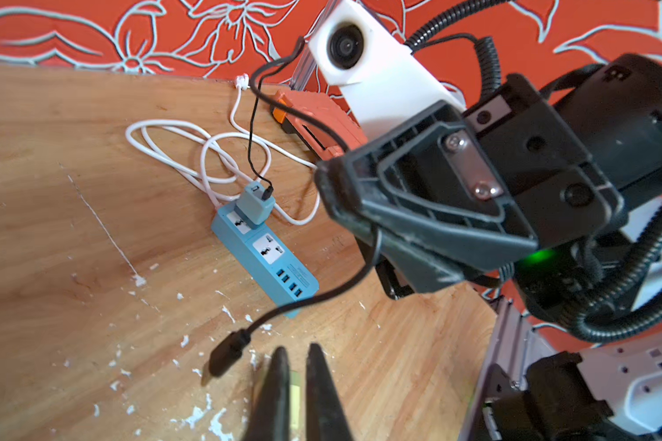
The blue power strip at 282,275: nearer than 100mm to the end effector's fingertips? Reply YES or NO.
NO

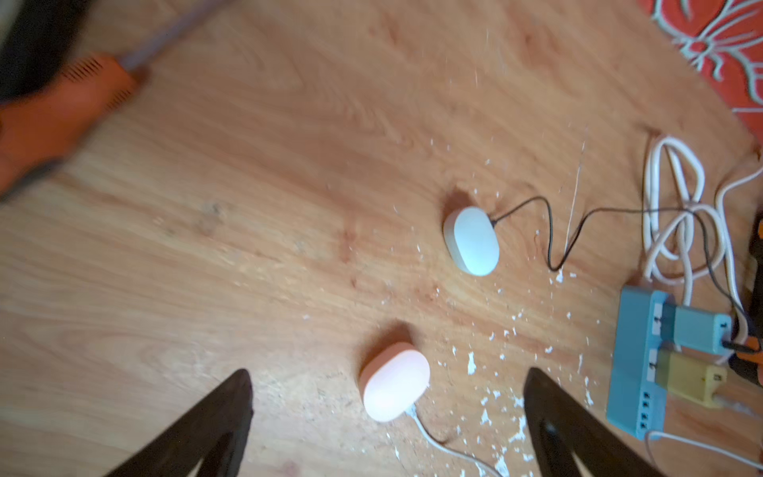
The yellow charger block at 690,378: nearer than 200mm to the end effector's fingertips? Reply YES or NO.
NO

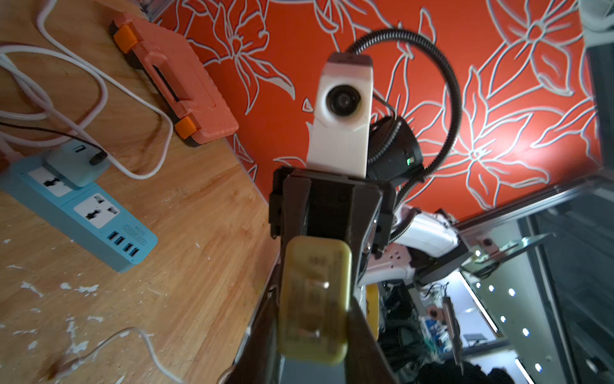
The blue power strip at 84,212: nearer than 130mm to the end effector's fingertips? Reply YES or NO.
NO

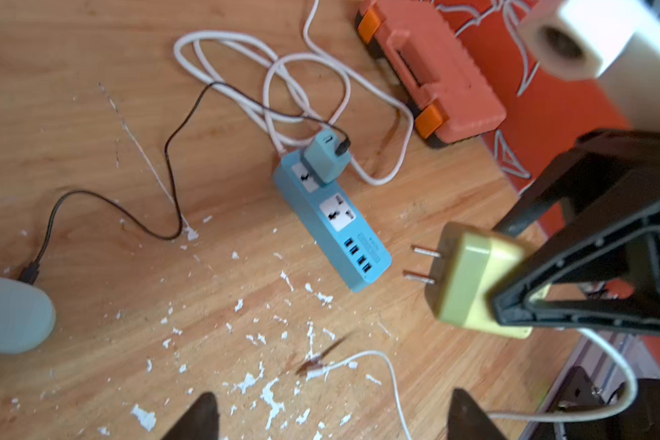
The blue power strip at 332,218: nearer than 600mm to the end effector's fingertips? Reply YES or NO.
YES

